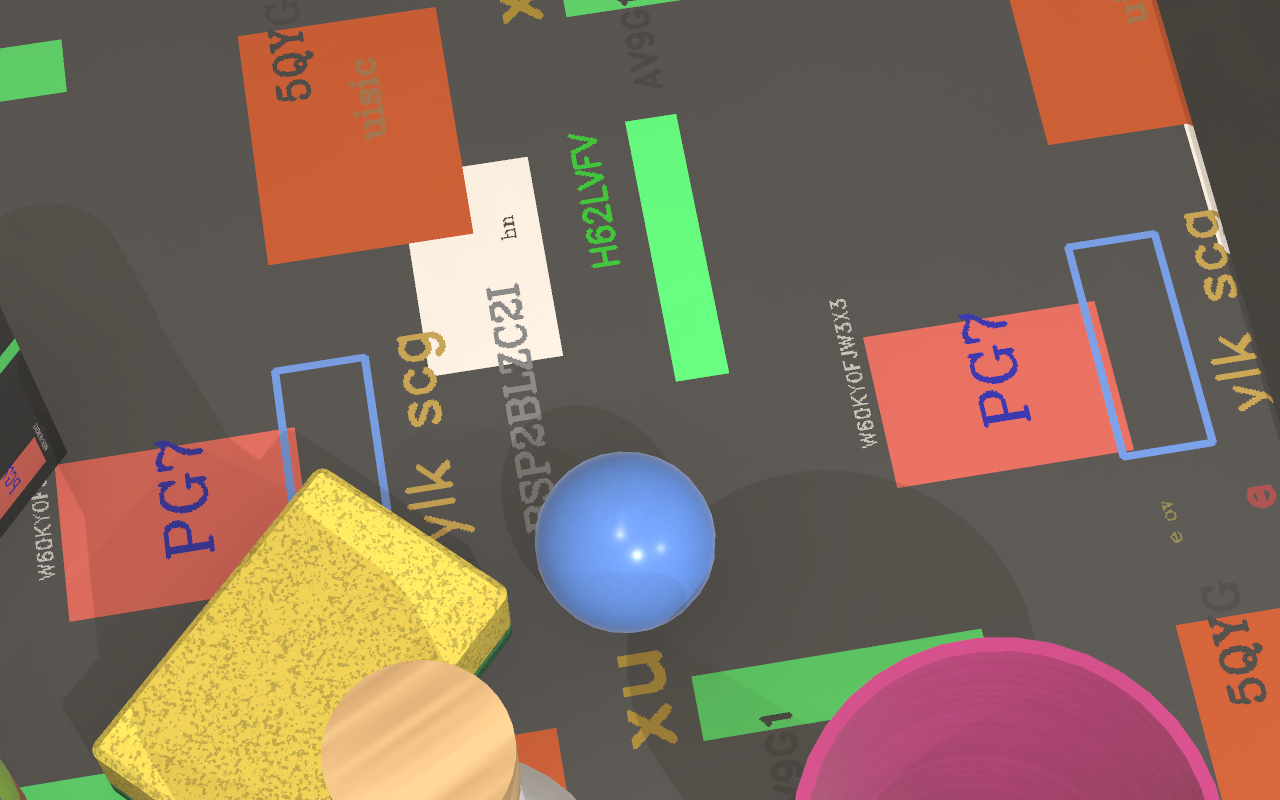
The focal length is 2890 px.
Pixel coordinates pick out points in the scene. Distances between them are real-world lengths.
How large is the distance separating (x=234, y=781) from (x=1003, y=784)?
17.3cm

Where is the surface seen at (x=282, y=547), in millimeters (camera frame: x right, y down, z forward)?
(-84, 34, 675)

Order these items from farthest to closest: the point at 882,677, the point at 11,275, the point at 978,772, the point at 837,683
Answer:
1. the point at 11,275
2. the point at 837,683
3. the point at 978,772
4. the point at 882,677

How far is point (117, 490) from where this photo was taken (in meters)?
0.713

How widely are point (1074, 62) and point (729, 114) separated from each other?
9.3cm

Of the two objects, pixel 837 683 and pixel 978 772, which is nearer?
pixel 978 772

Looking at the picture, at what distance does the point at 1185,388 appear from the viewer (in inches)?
28.48

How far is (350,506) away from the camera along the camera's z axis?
0.680 m

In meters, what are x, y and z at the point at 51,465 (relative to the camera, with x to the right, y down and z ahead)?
(-0.145, 0.016, 0.712)

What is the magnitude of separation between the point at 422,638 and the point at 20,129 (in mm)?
191

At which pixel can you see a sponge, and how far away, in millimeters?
[297,650], 665 millimeters

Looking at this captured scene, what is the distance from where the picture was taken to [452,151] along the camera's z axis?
75.3 cm

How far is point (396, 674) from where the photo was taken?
44.9 centimetres

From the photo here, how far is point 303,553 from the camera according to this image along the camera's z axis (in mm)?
675

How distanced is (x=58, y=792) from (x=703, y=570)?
0.528ft

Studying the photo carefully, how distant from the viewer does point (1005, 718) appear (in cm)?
61.5

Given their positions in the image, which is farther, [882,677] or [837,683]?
[837,683]

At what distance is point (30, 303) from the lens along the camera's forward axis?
735 millimetres
